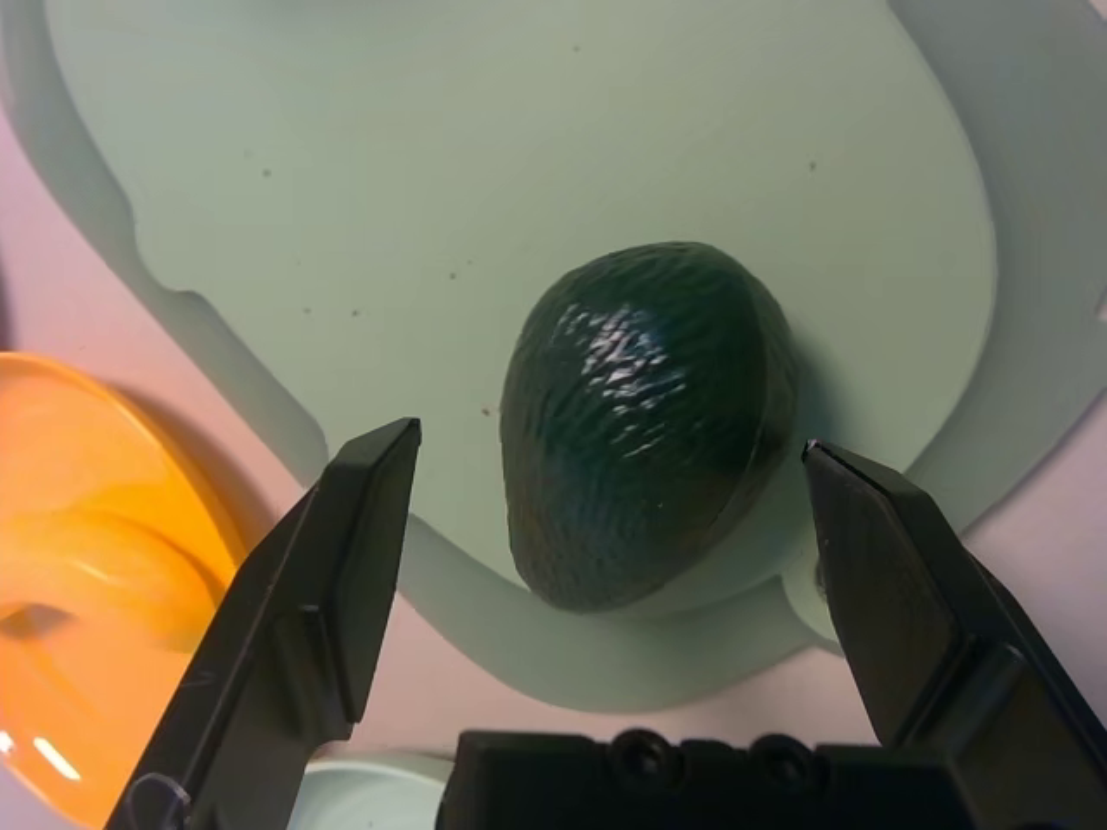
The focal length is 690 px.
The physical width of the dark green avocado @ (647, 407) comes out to 5 cm.
